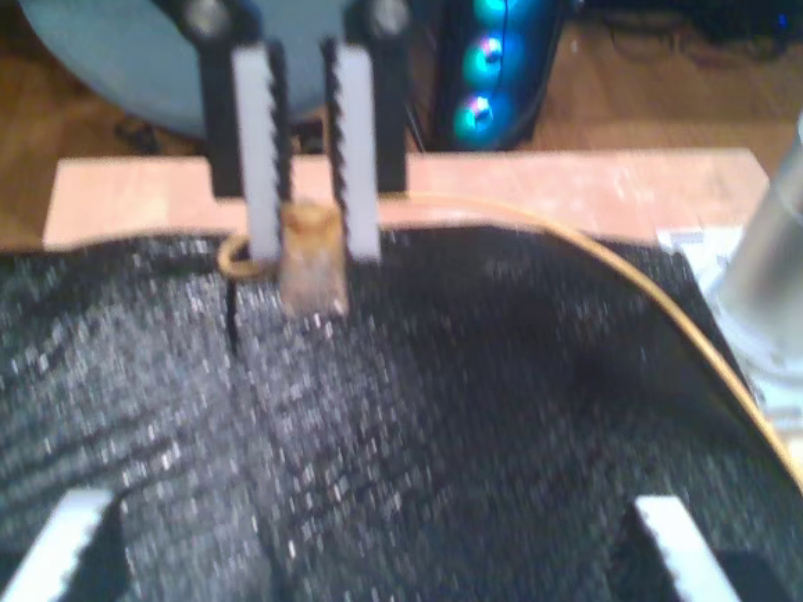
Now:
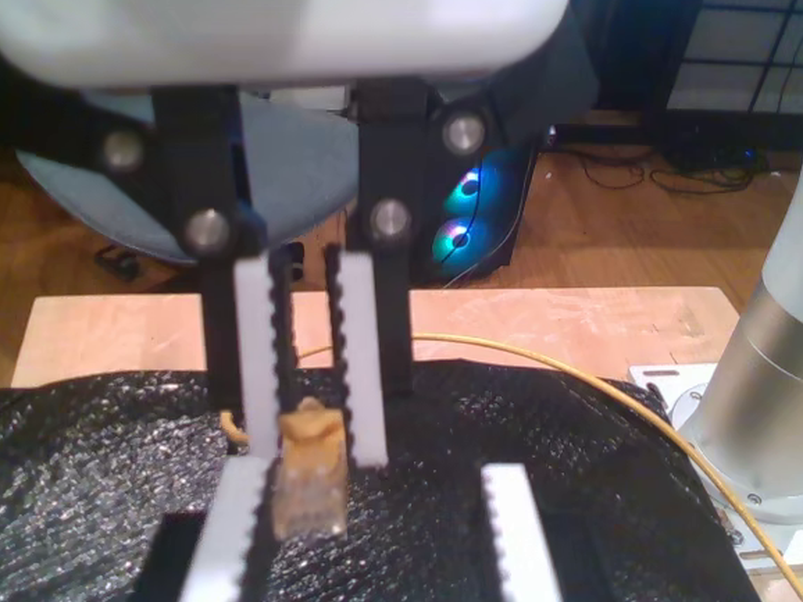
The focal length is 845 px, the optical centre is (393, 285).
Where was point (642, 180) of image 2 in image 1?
[671, 51]
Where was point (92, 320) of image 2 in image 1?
[117, 185]
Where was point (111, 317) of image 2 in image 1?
[136, 182]
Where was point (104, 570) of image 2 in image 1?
[148, 422]
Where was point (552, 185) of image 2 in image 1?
[577, 57]
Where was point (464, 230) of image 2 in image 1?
[486, 102]
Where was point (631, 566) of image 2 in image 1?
[653, 416]
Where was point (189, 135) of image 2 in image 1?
out of view
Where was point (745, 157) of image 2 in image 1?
[779, 26]
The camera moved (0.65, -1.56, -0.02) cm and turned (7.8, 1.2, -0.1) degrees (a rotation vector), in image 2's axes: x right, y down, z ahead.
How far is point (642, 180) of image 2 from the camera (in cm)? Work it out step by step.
Same point in image 1: (671, 51)
Lens distortion: small
Corrected for the turn = (671, 51) rotated by (-7.8, -1.2, 0.1) degrees = (644, 173)
Shift in y = 173 − 180 = -7 px, too small to triangulate
Depth by eye ≈ 254.0 cm
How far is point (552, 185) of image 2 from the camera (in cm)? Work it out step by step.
Same point in image 1: (577, 57)
Lens distortion: small
Corrected for the turn = (577, 57) rotated by (-7.8, -1.2, 0.1) degrees = (554, 178)
Shift in y = 178 − 185 = -7 px, too small to triangulate
Depth by eye ≈ 246.6 cm
